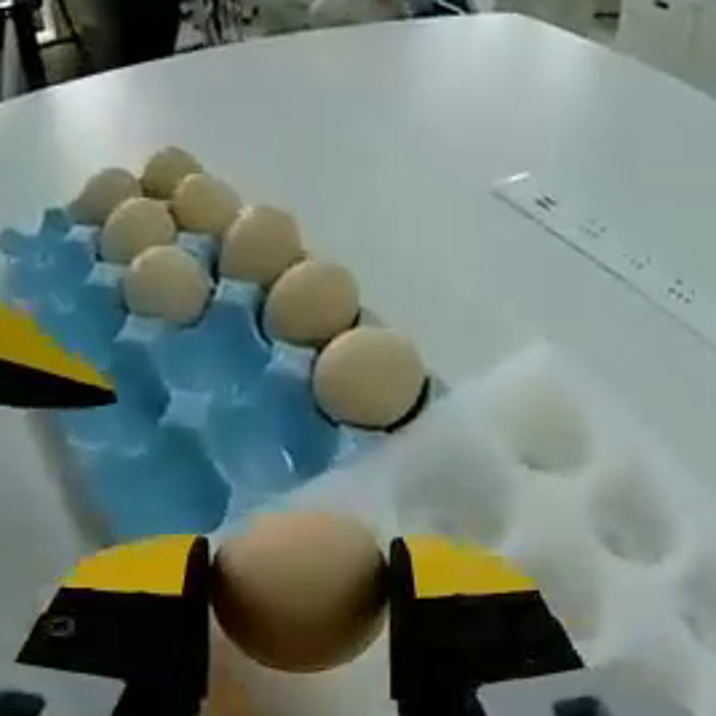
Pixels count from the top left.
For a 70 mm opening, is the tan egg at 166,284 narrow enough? Yes.
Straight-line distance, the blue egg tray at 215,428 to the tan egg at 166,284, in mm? ~72 mm.
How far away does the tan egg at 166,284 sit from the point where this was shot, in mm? ~246 mm.
